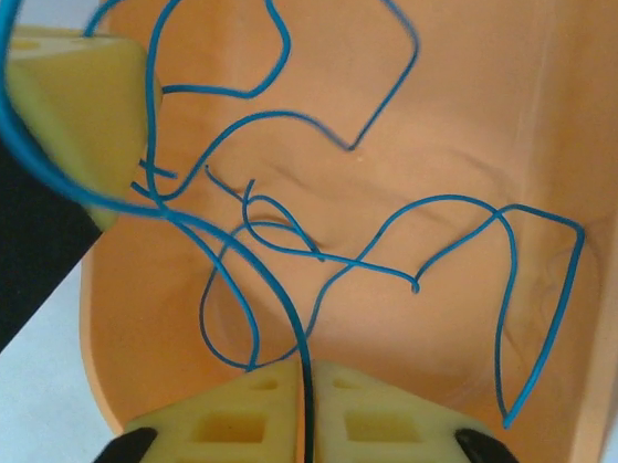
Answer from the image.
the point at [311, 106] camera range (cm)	18
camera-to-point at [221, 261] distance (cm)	20
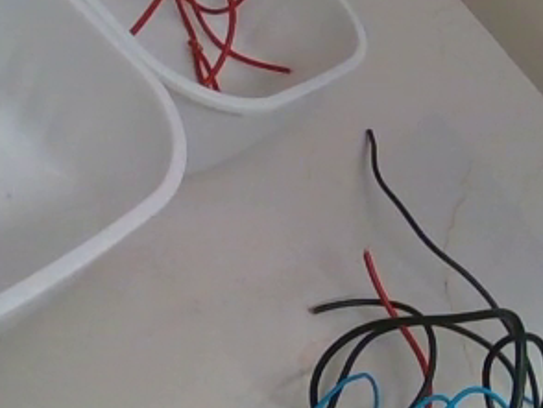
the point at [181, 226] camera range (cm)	32
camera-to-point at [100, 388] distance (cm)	25
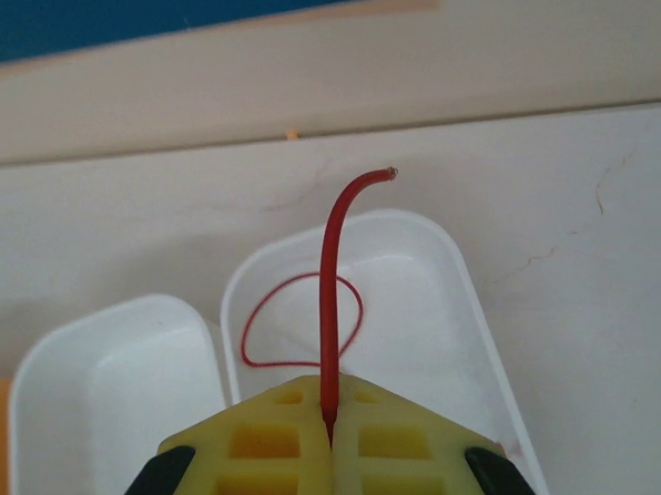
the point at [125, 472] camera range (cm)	34
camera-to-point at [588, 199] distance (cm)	33
